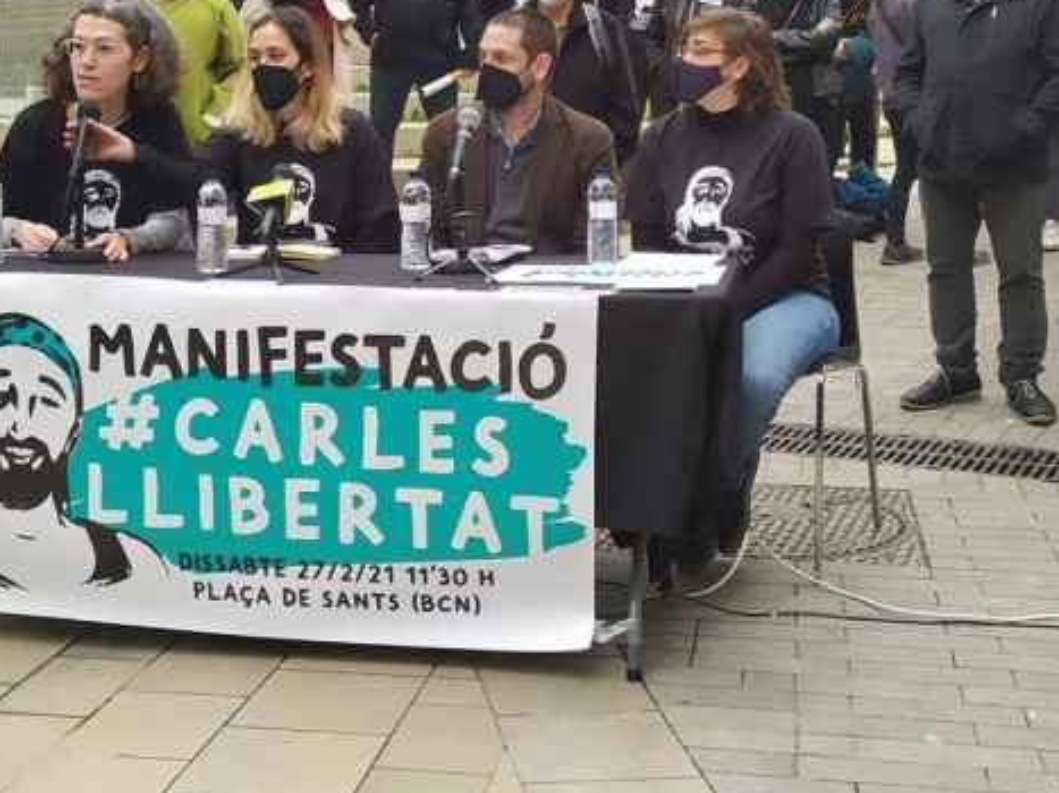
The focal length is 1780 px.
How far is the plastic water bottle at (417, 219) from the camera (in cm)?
434.4
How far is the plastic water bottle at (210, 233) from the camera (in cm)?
436.3
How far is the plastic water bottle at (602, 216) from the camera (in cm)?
448.4
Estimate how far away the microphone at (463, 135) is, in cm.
500.8
